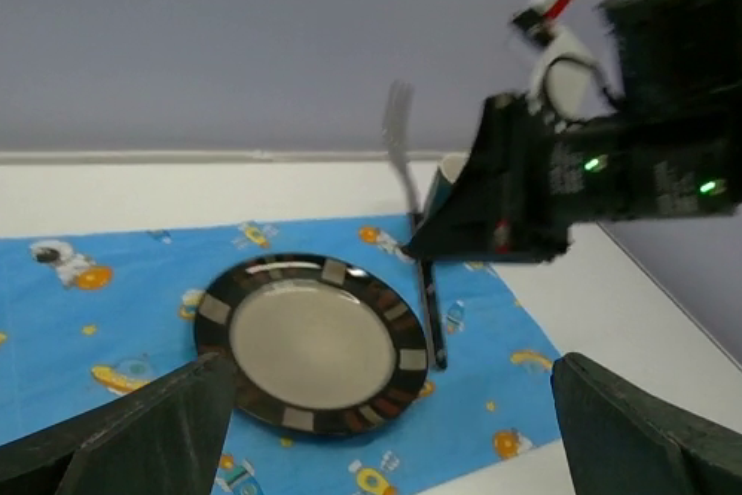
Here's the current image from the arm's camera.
the plate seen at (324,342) fingertip range - 42.8 cm
